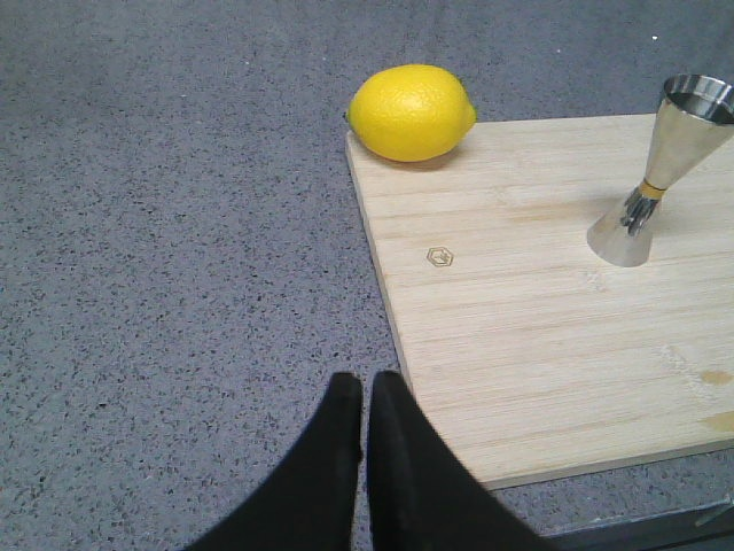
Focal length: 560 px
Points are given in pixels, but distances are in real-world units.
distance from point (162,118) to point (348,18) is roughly 10in
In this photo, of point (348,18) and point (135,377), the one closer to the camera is point (135,377).
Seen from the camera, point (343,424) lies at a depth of 4in.
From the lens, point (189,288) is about 14in away.
